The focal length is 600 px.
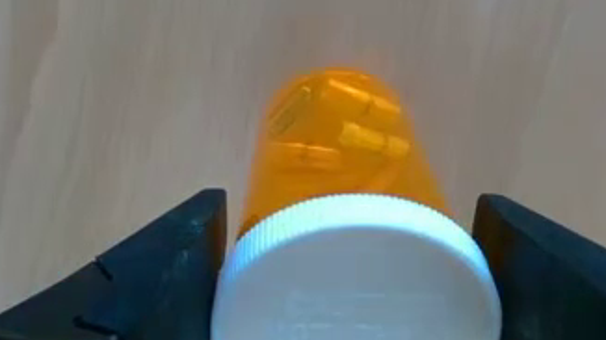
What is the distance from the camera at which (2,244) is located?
7.83 inches

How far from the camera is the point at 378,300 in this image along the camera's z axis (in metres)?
0.088

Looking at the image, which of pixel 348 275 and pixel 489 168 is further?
pixel 489 168

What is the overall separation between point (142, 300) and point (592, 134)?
30.9cm

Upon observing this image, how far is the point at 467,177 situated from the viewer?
33.3 cm

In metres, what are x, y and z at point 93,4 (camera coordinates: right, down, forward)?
(-0.061, -0.048, 0.170)

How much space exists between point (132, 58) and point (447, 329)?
0.125 meters

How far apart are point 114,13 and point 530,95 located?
0.746 ft

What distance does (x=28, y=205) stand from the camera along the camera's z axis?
194mm

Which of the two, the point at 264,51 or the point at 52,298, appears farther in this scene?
the point at 264,51

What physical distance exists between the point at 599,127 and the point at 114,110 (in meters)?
0.257

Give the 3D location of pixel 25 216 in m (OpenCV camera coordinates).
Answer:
(-0.090, 0.015, 0.195)

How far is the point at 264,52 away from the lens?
17.4cm

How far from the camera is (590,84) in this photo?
0.313 m

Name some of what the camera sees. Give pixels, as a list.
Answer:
- orange medicine bottle (333,140)

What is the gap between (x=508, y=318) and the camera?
0.095 metres

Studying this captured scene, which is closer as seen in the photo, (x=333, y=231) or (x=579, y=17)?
(x=333, y=231)

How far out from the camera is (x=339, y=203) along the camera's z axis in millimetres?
86
